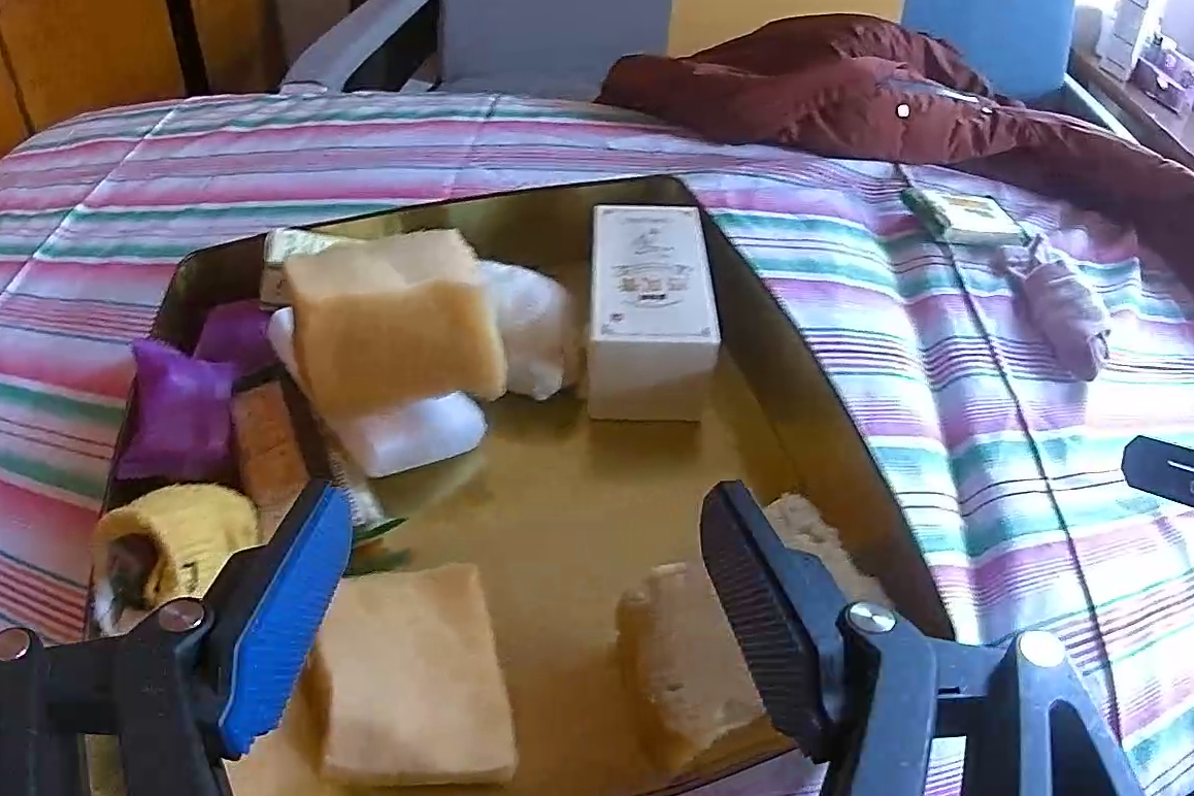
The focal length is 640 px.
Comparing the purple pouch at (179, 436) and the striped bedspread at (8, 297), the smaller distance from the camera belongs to the purple pouch.
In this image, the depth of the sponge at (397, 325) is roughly 8.5 inches.
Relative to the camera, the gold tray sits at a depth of 10.1 inches.
